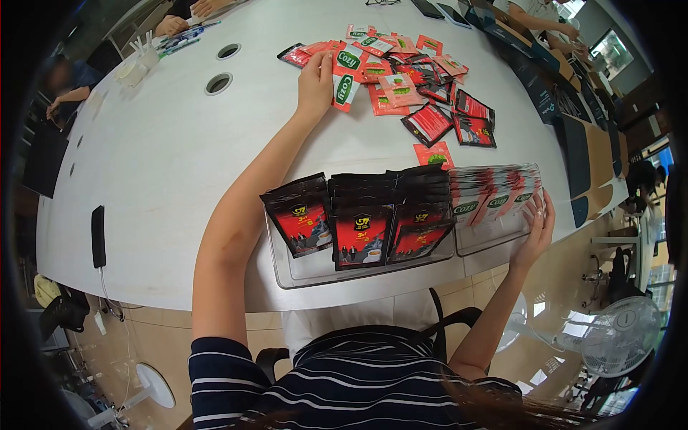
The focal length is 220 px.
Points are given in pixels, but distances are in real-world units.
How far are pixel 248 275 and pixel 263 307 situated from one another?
1.99 inches

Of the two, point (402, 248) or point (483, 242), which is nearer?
point (402, 248)

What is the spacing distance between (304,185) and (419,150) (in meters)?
0.21

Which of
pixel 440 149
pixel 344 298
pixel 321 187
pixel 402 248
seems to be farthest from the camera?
pixel 440 149

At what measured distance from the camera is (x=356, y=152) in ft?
1.05

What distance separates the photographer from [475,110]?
35.1cm

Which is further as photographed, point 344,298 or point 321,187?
point 344,298

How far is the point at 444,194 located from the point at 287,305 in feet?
0.82

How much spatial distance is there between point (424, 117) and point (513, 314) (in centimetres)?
137.8

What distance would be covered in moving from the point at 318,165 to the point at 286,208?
0.11 metres

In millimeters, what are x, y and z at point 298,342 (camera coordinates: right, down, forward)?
(-114, 292, 430)

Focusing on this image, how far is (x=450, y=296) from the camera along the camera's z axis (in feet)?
3.28

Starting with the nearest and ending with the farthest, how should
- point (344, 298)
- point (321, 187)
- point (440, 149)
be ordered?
1. point (321, 187)
2. point (344, 298)
3. point (440, 149)

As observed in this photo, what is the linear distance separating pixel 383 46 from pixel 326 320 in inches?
23.81

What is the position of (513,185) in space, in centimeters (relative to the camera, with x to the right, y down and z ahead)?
(24.4, -4.2, 25.6)

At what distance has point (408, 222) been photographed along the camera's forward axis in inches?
9.20

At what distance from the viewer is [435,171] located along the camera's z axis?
0.730ft

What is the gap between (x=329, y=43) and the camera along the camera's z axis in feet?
1.17

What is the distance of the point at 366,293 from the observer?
0.29 meters

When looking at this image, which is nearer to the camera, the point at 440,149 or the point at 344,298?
the point at 344,298

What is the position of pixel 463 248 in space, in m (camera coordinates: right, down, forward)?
(0.177, 0.054, 0.304)

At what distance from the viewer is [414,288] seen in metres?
0.29

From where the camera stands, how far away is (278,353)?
0.45 m
